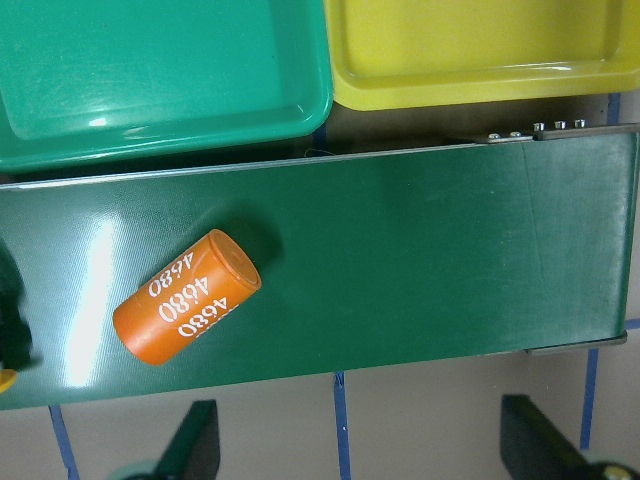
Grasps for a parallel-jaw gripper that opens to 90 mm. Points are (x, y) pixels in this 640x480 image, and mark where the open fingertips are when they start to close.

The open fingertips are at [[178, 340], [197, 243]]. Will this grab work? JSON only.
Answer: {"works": false, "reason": "too_narrow"}

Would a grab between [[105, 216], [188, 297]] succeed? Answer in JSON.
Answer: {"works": false, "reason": "finger_hits_object"}

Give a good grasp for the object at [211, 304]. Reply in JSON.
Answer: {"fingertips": [[149, 255], [224, 329]]}

